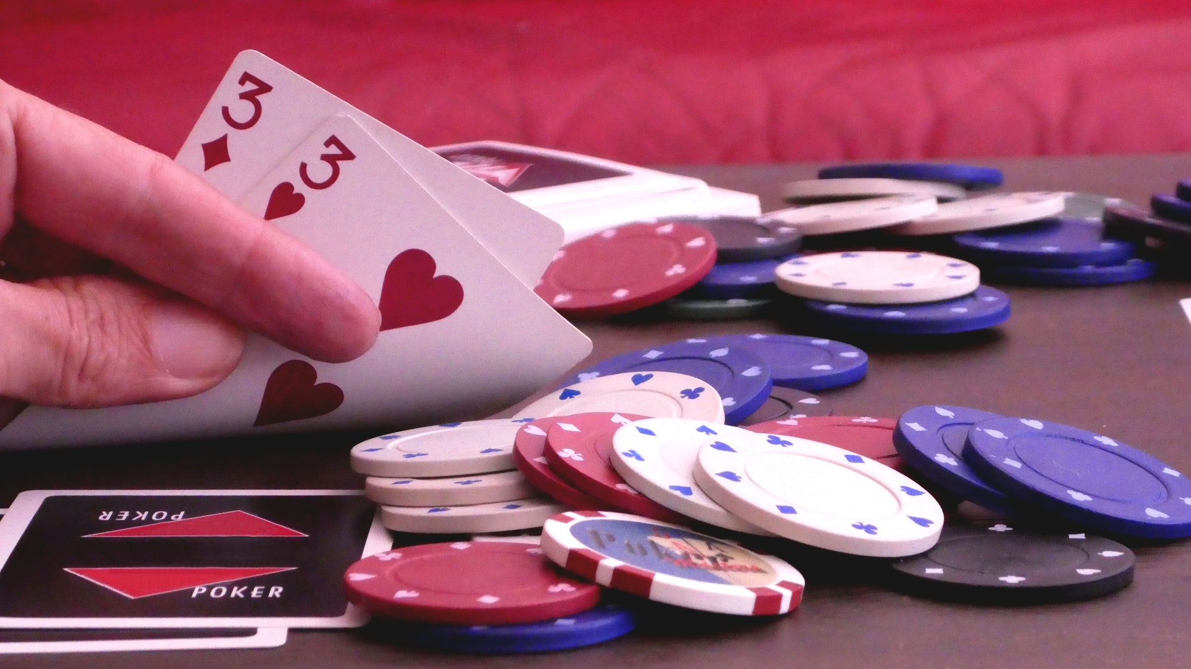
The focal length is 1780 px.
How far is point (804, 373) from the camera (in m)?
0.372
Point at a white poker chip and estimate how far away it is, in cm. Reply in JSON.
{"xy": [818, 495], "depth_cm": 28.6}
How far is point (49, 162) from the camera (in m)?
0.292
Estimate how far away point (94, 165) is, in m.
0.294
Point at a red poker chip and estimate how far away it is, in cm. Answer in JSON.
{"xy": [467, 584], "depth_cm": 26.1}
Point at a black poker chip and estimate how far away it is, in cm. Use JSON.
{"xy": [1013, 565], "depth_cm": 27.5}
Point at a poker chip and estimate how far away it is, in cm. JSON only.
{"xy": [670, 563], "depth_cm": 26.6}
